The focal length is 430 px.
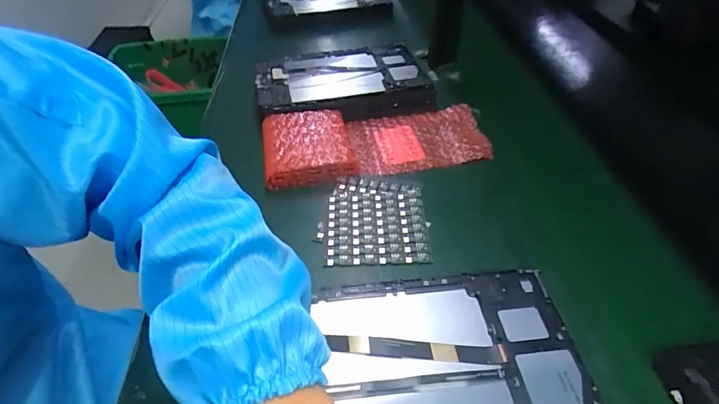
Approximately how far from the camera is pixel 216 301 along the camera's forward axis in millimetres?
263

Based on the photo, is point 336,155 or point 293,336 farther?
point 336,155

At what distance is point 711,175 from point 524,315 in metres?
1.012

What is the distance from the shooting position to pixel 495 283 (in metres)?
0.367

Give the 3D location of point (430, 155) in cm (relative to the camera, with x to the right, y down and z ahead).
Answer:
(8.8, -5.9, 54.3)

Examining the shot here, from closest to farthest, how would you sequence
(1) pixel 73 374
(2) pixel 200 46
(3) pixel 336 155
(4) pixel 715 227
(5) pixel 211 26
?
(1) pixel 73 374
(3) pixel 336 155
(4) pixel 715 227
(2) pixel 200 46
(5) pixel 211 26

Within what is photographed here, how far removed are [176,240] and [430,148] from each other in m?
0.356

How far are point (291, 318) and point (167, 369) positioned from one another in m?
0.075

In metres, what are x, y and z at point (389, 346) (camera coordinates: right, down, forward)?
(0.023, 0.110, 0.330)

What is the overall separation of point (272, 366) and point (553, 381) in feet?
0.656

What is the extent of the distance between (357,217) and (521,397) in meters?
0.231

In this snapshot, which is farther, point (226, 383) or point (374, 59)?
point (374, 59)

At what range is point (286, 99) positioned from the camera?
0.620 m

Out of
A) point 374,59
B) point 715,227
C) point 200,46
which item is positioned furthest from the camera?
point 200,46

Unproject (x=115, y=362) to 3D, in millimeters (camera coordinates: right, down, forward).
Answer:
(-261, 171, 462)

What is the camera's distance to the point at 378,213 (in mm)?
462

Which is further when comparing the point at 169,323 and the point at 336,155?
the point at 336,155

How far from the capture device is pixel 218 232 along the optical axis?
283 millimetres

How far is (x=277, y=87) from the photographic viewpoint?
642 mm

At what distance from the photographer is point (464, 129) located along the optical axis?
570mm

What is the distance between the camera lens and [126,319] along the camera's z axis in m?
0.546

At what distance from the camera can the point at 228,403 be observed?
24.0 centimetres

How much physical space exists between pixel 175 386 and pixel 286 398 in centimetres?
6.6
